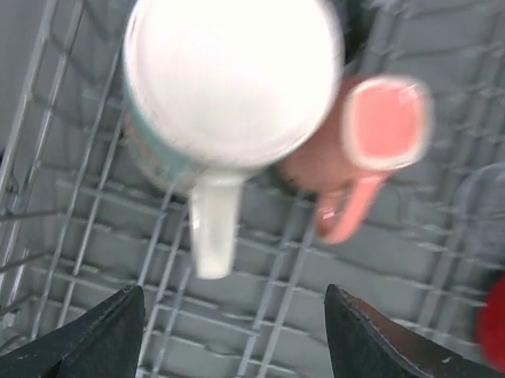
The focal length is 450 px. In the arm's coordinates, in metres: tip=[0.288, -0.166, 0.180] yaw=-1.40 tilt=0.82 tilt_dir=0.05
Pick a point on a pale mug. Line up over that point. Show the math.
Pale mug: at (230, 61)
Where the gripper would land: (214, 267)
Error right in the picture ≈ 0.000 m
Error up in the picture ≈ 0.079 m
Picture right, in the arm's axes = (cos(yaw), sin(yaw)) = (cos(-1.40), sin(-1.40)) = (0.170, -0.985)
Picture up, in the arm's axes = (-sin(yaw), cos(yaw)) = (0.985, 0.170)
Move = error right × picture right + error up × picture up = 0.000 × (0.170, -0.985) + 0.079 × (0.985, 0.170) = (0.078, 0.013) m
New position = tip + move = (0.288, -0.166) + (0.078, 0.013) = (0.366, -0.153) m
Distance to move = √(0.078² + 0.013²) = 0.079 m
Already lined up (within 0.02 m)? 0.079 ≥ 0.02, so no
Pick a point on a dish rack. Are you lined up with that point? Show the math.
Dish rack: at (30, 256)
Where the gripper would land: (214, 267)
Error right in the picture ≈ -0.114 m
Error up in the picture ≈ 0.000 m
Picture right, in the arm's axes = (cos(yaw), sin(yaw)) = (cos(-1.40), sin(-1.40)) = (0.170, -0.985)
Picture up, in the arm's axes = (-sin(yaw), cos(yaw)) = (0.985, 0.170)
Move = error right × picture right + error up × picture up = -0.114 × (0.170, -0.985) + 0.000 × (0.985, 0.170) = (-0.019, 0.112) m
New position = tip + move = (0.288, -0.166) + (-0.019, 0.112) = (0.269, -0.054) m
Distance to move = √((-0.019)² + 0.112²) = 0.114 m
Lined up (within 0.02 m)? 0.114 ≥ 0.02, so no
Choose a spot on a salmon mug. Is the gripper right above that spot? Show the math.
Salmon mug: at (379, 124)
Where the gripper would land: (214, 267)
Error right in the picture ≈ 0.078 m
Error up in the picture ≈ 0.070 m
Picture right, in the arm's axes = (cos(yaw), sin(yaw)) = (cos(-1.40), sin(-1.40)) = (0.170, -0.985)
Picture up, in the arm's axes = (-sin(yaw), cos(yaw)) = (0.985, 0.170)
Move = error right × picture right + error up × picture up = 0.078 × (0.170, -0.985) + 0.070 × (0.985, 0.170) = (0.082, -0.065) m
New position = tip + move = (0.288, -0.166) + (0.082, -0.065) = (0.370, -0.231) m
Distance to move = √(0.082² + (-0.065)²) = 0.105 m
Lined up (within 0.02 m)? 0.105 ≥ 0.02, so no
